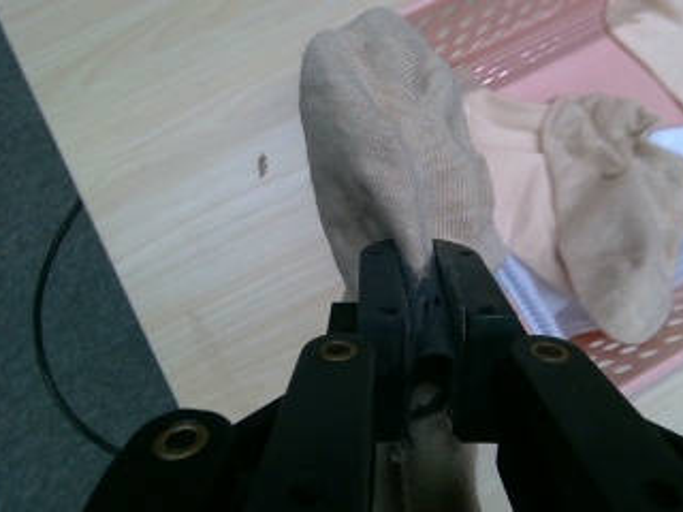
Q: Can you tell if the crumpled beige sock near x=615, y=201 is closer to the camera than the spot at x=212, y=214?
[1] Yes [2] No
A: [1]
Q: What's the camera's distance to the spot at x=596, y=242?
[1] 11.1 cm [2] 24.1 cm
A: [2]
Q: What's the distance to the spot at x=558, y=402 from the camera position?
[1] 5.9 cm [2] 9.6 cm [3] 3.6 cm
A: [1]
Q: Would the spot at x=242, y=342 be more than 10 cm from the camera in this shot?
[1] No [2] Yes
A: [2]
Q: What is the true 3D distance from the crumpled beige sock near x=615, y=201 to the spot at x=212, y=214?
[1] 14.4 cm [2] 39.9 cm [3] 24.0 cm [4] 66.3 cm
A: [3]
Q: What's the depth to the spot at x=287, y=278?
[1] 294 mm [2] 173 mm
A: [1]
